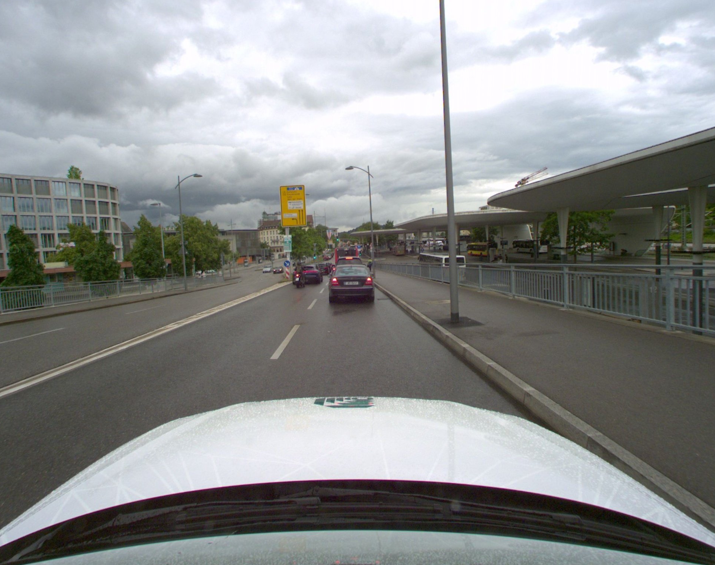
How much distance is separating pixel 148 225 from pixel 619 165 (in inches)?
2587

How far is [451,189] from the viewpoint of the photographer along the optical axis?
295 inches

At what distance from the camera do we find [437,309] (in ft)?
31.4

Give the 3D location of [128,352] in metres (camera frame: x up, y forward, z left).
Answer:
(-1.20, 6.21, 4.02)

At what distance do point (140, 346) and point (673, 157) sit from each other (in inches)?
617

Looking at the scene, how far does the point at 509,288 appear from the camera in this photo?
36.1 feet

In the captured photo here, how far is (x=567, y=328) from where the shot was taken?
635 cm

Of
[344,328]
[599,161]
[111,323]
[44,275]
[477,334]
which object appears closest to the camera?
[477,334]

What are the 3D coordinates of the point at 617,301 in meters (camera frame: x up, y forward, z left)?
(-0.31, 6.78, -4.65)

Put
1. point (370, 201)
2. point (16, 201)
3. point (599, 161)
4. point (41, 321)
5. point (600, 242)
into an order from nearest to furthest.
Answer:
point (41, 321)
point (599, 161)
point (370, 201)
point (600, 242)
point (16, 201)

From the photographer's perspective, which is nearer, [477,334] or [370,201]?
[477,334]

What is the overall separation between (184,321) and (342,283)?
17.4ft

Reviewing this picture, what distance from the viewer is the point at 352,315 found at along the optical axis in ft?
33.0

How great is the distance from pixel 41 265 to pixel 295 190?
19943 millimetres

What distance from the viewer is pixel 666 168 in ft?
41.9

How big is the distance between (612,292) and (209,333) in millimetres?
7968

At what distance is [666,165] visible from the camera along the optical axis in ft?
40.8

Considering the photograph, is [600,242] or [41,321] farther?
[600,242]

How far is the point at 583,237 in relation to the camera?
128 ft

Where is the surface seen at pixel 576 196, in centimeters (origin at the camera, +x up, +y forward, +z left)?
(445, 1928, -1141)

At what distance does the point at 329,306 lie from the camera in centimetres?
1212

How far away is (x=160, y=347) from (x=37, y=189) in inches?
3549

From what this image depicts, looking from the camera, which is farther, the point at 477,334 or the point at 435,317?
the point at 435,317
